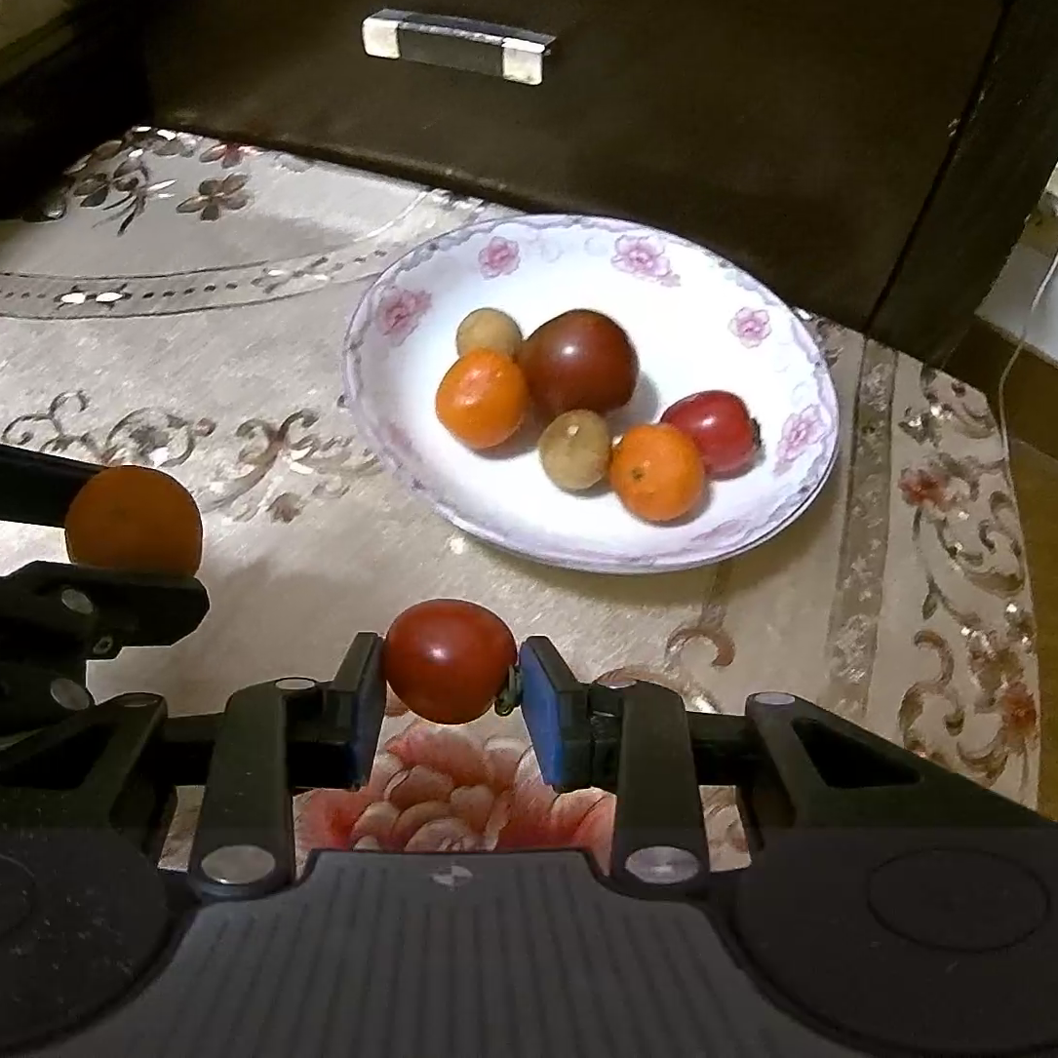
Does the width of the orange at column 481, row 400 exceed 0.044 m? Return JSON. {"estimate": false}
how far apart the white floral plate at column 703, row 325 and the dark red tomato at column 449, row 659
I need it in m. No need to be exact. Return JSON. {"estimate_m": 0.22}
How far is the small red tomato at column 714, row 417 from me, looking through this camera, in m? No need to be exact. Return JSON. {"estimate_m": 0.24}
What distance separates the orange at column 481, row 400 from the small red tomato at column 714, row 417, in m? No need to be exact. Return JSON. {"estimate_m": 0.08}
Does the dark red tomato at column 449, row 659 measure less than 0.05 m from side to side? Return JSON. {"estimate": true}
